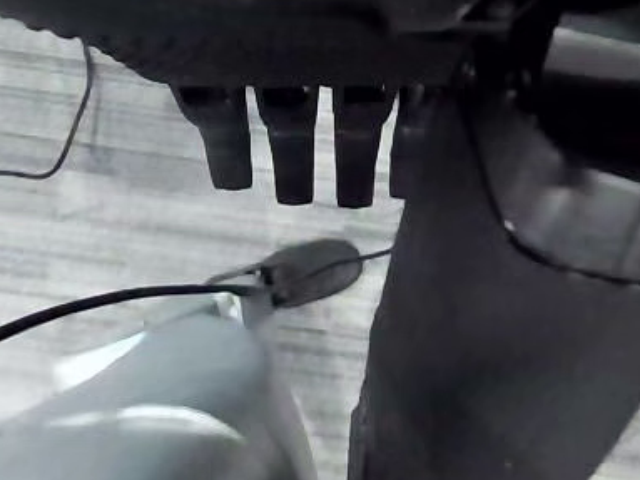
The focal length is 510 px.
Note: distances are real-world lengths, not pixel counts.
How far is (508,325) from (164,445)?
0.115 m

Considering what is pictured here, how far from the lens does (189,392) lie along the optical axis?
0.600 ft

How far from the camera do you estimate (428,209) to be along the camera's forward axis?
0.219ft

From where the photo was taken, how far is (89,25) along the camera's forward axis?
0.063 metres

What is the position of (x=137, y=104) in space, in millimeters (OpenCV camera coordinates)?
(-230, -171, 663)

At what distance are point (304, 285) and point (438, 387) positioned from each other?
1.854 ft

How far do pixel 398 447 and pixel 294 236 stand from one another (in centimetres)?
55.9

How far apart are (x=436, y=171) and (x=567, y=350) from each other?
2.8 centimetres

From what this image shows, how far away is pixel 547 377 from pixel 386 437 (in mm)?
38

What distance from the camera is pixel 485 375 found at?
0.217ft

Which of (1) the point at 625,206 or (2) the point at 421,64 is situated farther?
(2) the point at 421,64

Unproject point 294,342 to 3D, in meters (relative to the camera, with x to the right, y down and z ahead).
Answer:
(-0.032, 0.130, 0.641)

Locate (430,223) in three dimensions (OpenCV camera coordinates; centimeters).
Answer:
(1.5, -0.2, 6.6)

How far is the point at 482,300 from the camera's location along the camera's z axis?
2.41 inches

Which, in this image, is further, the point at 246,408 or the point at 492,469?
the point at 246,408

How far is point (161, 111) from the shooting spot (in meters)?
0.661

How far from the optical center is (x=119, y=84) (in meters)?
0.666

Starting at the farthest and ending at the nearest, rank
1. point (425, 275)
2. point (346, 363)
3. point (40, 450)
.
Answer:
1. point (346, 363)
2. point (40, 450)
3. point (425, 275)

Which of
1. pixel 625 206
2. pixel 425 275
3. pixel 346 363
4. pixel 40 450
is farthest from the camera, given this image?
pixel 346 363

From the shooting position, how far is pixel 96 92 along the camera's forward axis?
0.670 meters

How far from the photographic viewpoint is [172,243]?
657 millimetres

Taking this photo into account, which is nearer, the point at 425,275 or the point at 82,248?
the point at 425,275

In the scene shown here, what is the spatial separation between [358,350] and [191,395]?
0.472m
